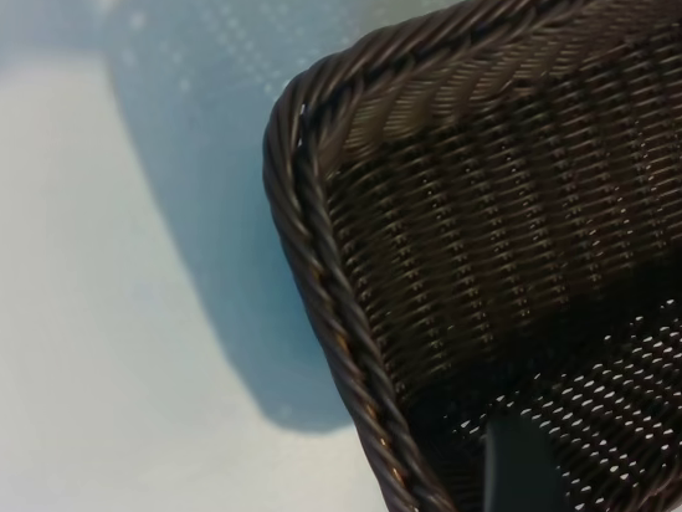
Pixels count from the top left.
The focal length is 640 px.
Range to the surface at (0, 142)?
Roughly 0.266 metres

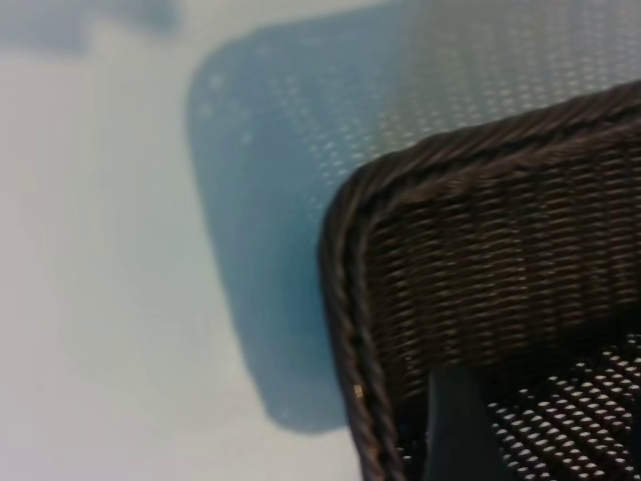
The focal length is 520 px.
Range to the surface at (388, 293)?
Roughly 0.311 metres

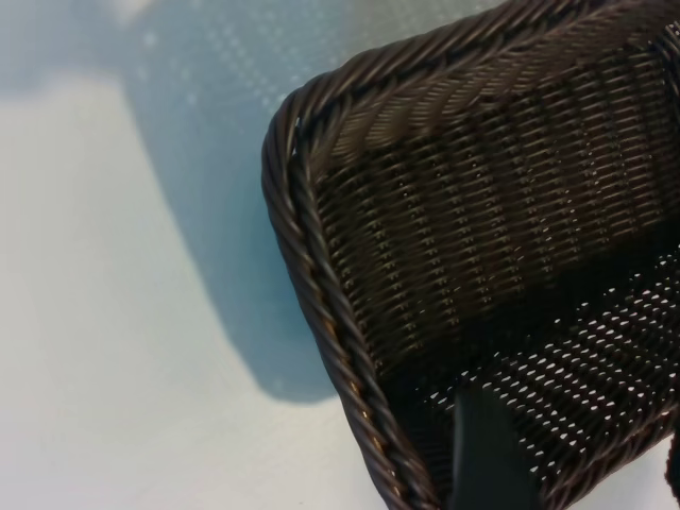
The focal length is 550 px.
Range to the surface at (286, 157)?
Roughly 0.203 metres

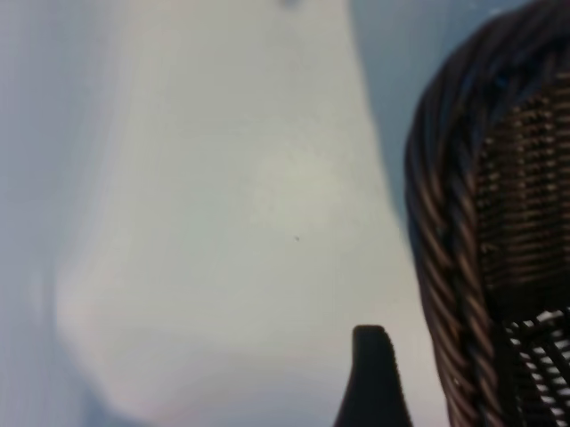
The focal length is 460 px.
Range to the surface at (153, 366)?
Roughly 0.301 metres

